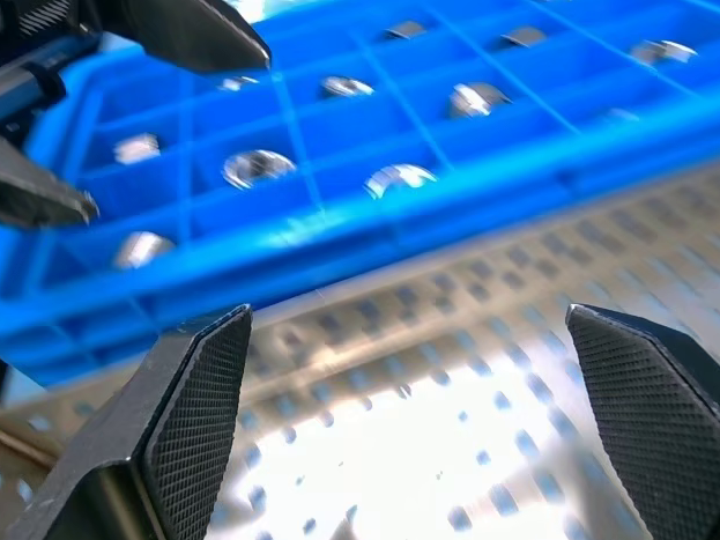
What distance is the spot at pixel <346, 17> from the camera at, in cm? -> 31.2
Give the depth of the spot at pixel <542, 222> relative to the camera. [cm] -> 17.0
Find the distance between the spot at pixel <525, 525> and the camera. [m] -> 0.139
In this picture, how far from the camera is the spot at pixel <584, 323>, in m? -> 0.097
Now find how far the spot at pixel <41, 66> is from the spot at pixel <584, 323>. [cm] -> 17.1
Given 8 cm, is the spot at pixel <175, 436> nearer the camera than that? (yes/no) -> yes
